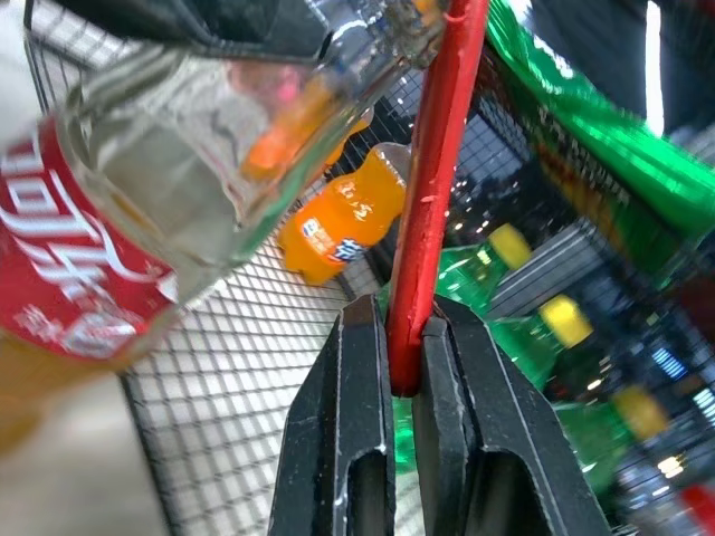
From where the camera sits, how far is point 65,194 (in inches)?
3.36

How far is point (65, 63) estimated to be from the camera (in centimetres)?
26.8

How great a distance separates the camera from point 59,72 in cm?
25.9

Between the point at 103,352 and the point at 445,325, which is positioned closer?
the point at 445,325

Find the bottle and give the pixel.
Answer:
[156,212]

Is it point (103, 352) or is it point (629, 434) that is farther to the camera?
point (629, 434)

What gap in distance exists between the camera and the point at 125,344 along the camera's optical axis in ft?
0.338

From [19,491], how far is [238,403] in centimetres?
10.1

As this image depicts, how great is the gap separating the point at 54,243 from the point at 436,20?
3.27 inches

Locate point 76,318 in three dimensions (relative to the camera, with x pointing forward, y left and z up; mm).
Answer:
(94, 59, -11)

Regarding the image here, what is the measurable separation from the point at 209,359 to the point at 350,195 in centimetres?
15.4

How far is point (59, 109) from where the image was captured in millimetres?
88

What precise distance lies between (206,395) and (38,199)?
5.86 inches

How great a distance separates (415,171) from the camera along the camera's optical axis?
7.7 cm

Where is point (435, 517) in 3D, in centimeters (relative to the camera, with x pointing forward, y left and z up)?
(6.3, -1.2, -3.6)

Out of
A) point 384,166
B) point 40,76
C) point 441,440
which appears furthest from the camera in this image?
point 384,166

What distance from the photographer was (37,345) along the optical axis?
9.5cm

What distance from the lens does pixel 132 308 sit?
0.320ft

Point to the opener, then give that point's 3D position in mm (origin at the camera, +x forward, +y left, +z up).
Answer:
[435,189], at (75, -14, 13)
